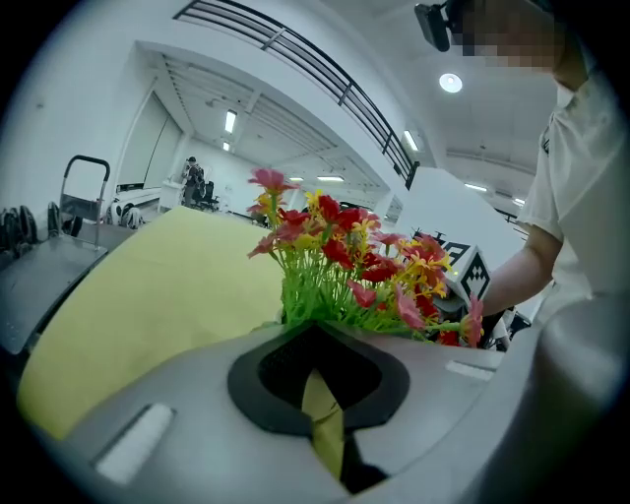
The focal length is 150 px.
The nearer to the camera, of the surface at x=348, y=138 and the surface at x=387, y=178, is the surface at x=348, y=138.
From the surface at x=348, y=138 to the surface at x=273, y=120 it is 1.76 meters.
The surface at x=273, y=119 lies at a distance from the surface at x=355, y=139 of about 1.83 meters.
